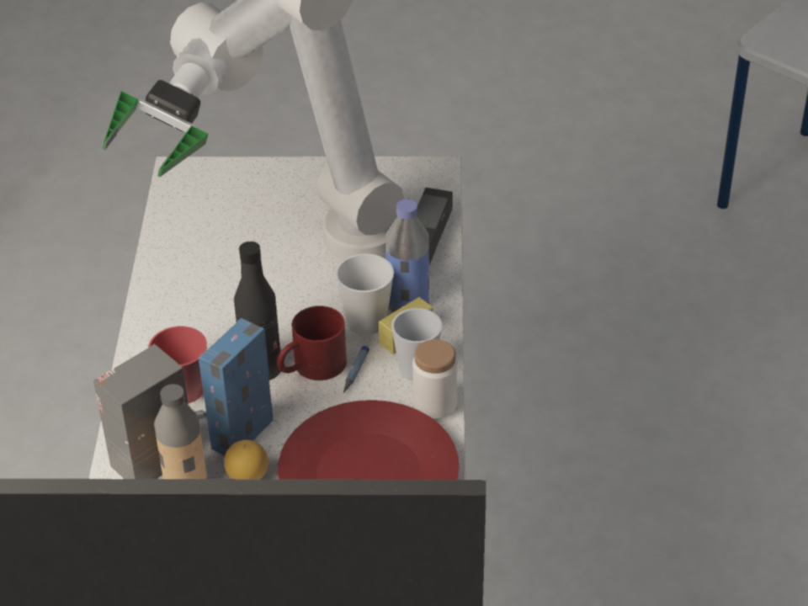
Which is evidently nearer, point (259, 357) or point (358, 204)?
point (259, 357)

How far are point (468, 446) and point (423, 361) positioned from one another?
45.17 inches

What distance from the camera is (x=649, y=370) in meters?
3.552

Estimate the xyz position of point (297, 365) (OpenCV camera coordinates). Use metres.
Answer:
(-0.154, 0.091, 2.389)

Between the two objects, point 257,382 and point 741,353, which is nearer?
point 257,382

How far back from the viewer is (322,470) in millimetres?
2264

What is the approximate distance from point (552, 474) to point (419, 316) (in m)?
1.044

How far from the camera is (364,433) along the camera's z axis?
231.4 centimetres

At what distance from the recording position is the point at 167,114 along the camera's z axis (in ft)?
7.495

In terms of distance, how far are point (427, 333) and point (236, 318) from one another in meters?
0.278

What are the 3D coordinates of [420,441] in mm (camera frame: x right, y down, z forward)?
(23, 193, 2294)

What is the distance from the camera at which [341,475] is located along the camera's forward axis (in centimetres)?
225.7

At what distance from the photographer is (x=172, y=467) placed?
7.166ft

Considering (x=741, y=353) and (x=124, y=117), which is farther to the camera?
(x=741, y=353)

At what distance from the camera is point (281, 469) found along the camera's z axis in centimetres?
224.8

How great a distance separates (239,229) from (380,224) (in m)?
0.247

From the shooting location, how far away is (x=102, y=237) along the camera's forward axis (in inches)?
153.85
